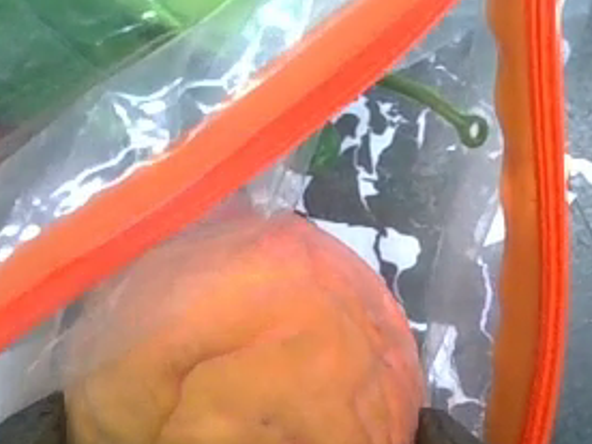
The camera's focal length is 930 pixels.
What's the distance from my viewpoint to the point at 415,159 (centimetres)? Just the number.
17.0
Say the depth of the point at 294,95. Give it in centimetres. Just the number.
11.0
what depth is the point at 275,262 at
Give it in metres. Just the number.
0.131
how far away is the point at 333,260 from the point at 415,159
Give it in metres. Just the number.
0.040
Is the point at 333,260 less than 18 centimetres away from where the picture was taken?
yes
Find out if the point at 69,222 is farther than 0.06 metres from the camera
yes
